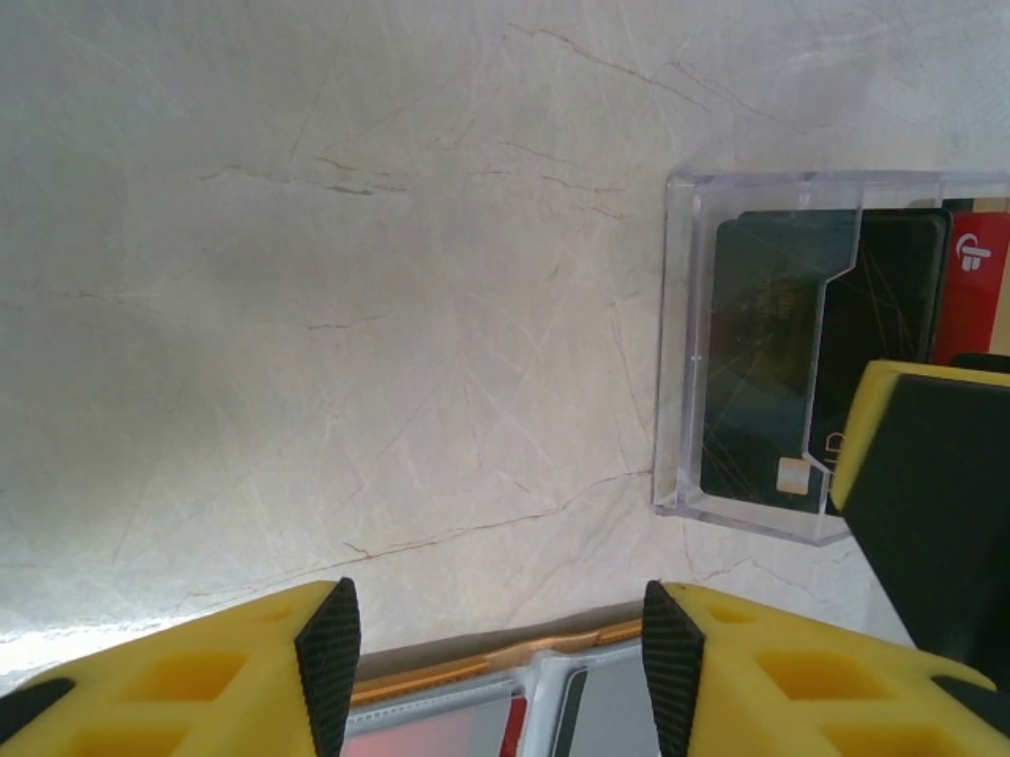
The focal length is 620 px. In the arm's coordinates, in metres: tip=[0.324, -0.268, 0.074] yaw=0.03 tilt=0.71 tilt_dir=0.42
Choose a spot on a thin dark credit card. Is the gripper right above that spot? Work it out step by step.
Thin dark credit card: pixel (881, 308)
Going straight down, the gripper lands at: (341, 503)
Error right in the image ≈ 0.126 m
Error up in the image ≈ 0.038 m
Image right, in the arm's axes = (cos(yaw), sin(yaw)) = (cos(0.03), sin(0.03)) = (1.000, 0.030)
Image up, in the arm's axes = (-sin(yaw), cos(yaw)) = (-0.030, 1.000)
Move = error right × image right + error up × image up = 0.126 × (1.000, 0.030) + 0.038 × (-0.030, 1.000) = (0.125, 0.042) m
Goal = tip + move = (0.324, -0.268) + (0.125, 0.042) = (0.449, -0.226) m
Distance to move = √(0.125² + 0.042²) = 0.132 m
Lined up (within 0.02 m)? 0.132 ≥ 0.02, so no
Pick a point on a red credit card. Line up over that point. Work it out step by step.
Red credit card: pixel (980, 240)
Going straight down, the gripper lands at: (341, 503)
Error right in the image ≈ 0.156 m
Error up in the image ≈ 0.055 m
Image right, in the arm's axes = (cos(yaw), sin(yaw)) = (cos(0.03), sin(0.03)) = (1.000, 0.030)
Image up, in the arm's axes = (-sin(yaw), cos(yaw)) = (-0.030, 1.000)
Move = error right × image right + error up × image up = 0.156 × (1.000, 0.030) + 0.055 × (-0.030, 1.000) = (0.154, 0.060) m
Goal = tip + move = (0.324, -0.268) + (0.154, 0.060) = (0.478, -0.208) m
Distance to move = √(0.154² + 0.060²) = 0.165 m
Lined up to begin with (within 0.02 m)? 0.165 ≥ 0.02, so no
